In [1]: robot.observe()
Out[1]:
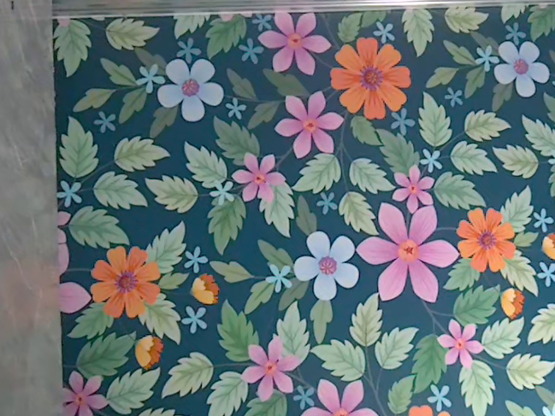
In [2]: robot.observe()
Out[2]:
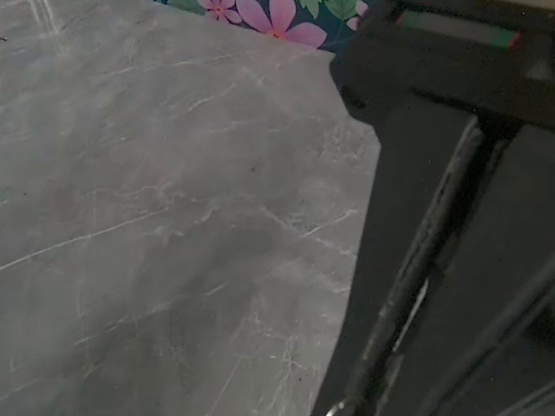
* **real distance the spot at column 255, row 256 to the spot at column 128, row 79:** 26.2 cm.
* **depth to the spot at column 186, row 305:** 47.9 cm.
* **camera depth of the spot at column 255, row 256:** 50.7 cm.
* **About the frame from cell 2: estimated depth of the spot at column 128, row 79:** 64.6 cm.
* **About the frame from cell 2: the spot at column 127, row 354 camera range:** 45.3 cm.
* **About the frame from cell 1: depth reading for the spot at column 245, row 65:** 83.8 cm.
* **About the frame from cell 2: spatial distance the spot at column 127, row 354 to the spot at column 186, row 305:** 5.8 cm.
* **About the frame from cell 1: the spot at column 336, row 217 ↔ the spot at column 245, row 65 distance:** 24.3 cm.
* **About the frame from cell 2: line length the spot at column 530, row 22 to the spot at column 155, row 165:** 49.0 cm.
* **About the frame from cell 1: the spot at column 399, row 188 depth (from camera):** 81.3 cm.
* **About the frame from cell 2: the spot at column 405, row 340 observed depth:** 10.5 cm.
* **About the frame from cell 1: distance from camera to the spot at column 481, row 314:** 78.0 cm.
